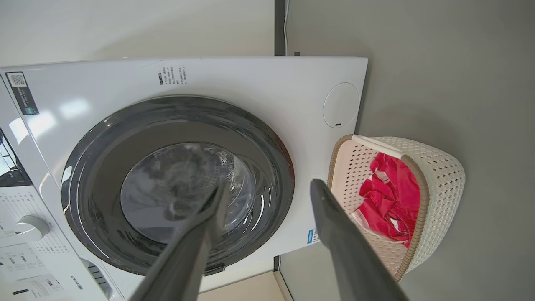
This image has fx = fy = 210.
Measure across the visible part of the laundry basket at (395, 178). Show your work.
Physical size ≈ 23.8 cm
Endpoints: (364, 136), (441, 239)
Apparent size = √((441 − 364)² + (239 − 136)²) = 129 px
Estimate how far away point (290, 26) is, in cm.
84.1
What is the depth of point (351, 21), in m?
0.53
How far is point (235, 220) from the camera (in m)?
0.57
